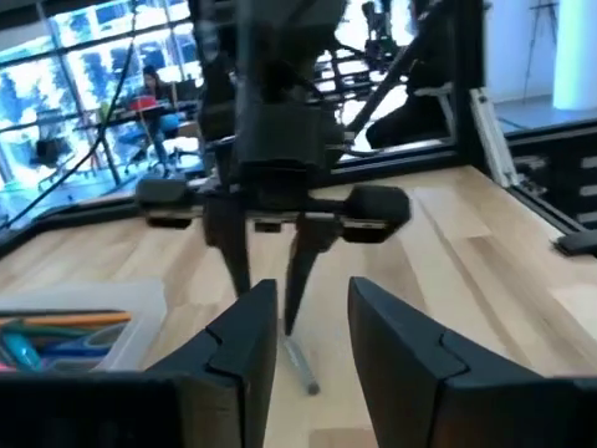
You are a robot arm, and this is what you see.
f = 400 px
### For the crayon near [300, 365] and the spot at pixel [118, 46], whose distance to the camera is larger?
the spot at pixel [118, 46]

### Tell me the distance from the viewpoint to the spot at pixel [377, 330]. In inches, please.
3.2 in

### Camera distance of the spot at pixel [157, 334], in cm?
33.6 cm

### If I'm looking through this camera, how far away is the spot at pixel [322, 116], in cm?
22.9 cm

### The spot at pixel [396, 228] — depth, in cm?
28.8 cm

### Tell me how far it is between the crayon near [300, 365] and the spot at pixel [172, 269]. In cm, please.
23.7 cm

